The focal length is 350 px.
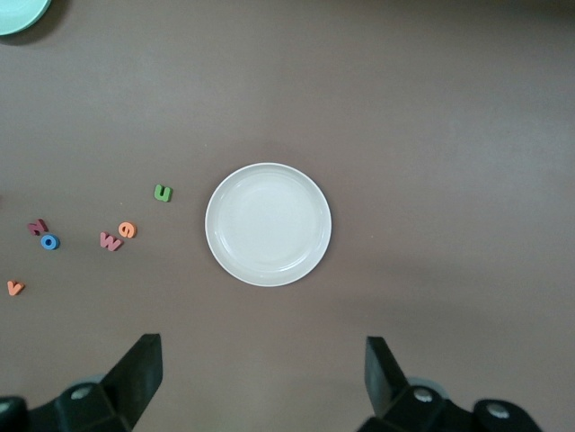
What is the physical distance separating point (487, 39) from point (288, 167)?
1.181 ft

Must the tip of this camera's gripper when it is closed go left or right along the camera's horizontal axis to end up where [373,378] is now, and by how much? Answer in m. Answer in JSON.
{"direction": "right", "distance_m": 0.043}

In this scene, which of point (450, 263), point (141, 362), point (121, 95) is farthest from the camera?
point (450, 263)

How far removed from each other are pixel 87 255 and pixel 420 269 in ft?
1.848

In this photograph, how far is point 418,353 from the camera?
605mm

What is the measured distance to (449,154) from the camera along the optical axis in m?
0.552

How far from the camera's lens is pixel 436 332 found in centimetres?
59.9

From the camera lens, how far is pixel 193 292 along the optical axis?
59.4cm

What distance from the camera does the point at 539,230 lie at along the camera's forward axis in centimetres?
57.0

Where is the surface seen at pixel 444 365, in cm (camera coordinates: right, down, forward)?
(27.2, 26.1, 60.8)

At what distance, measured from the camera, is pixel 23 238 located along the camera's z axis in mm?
581

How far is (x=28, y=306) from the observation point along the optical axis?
0.601 meters

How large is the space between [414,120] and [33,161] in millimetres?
616

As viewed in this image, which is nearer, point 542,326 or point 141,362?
point 141,362

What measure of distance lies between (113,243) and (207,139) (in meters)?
0.234

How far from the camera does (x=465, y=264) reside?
580 millimetres

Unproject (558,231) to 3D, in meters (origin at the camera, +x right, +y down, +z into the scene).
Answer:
(0.445, 0.024, 0.570)

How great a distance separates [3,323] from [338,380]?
1.965 feet

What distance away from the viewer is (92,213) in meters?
0.573

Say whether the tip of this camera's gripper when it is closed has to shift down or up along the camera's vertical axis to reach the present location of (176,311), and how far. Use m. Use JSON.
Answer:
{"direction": "down", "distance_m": 0.103}

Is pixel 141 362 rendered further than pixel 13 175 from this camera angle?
No

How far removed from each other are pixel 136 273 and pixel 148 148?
8.33 inches

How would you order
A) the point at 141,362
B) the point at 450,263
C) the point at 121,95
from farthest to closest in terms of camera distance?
1. the point at 450,263
2. the point at 121,95
3. the point at 141,362

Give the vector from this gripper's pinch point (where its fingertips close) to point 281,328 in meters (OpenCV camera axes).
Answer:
(-0.003, 0.132, 0.438)

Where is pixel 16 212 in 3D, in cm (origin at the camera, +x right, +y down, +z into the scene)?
(-45.5, -0.8, 57.4)

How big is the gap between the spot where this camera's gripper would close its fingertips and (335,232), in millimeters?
420
